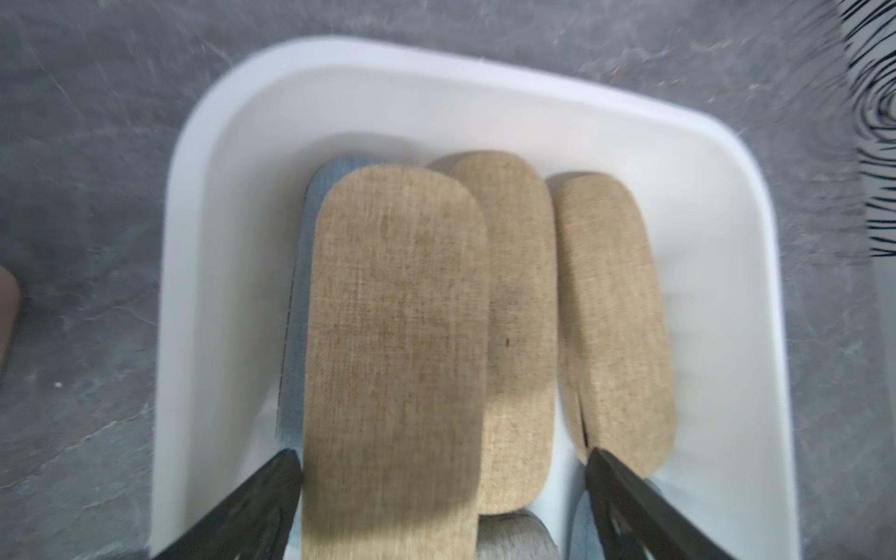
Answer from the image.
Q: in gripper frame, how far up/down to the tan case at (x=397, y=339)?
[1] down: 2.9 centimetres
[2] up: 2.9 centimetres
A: [2] up: 2.9 centimetres
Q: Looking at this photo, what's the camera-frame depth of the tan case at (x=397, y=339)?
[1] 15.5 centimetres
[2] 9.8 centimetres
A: [2] 9.8 centimetres
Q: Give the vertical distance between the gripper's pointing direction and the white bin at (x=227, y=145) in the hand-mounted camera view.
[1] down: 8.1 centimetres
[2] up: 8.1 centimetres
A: [2] up: 8.1 centimetres
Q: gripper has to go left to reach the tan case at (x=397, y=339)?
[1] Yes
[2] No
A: [1] Yes
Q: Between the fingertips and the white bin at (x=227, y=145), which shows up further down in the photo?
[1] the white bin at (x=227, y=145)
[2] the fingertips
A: [2] the fingertips
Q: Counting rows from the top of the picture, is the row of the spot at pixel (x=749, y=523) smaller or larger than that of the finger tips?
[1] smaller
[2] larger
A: [2] larger
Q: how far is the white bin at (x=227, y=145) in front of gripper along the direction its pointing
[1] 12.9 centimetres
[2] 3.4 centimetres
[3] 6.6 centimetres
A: [2] 3.4 centimetres
